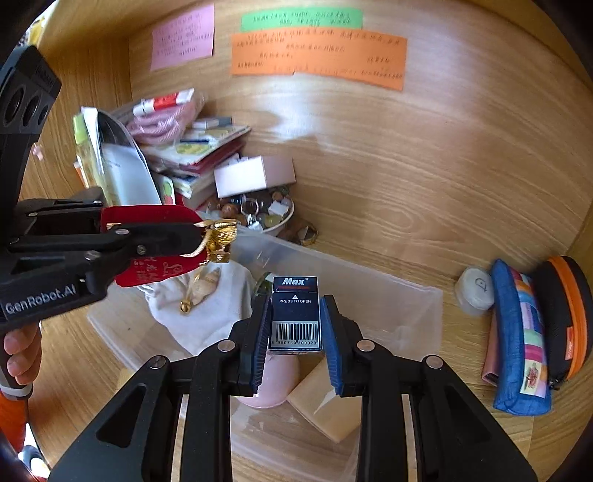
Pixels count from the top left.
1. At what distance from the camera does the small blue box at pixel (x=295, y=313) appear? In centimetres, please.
It's roughly 11.9 centimetres from the lens.
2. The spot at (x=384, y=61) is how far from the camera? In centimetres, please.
Looks like 16.0 centimetres.
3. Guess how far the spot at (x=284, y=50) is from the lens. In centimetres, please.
Maybe 18.7 centimetres.
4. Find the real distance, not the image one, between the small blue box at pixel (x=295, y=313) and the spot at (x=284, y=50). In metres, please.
It comes to 0.266 metres.
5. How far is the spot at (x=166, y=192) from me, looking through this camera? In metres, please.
It's 0.236 metres away.
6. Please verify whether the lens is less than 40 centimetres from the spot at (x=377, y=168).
Yes.
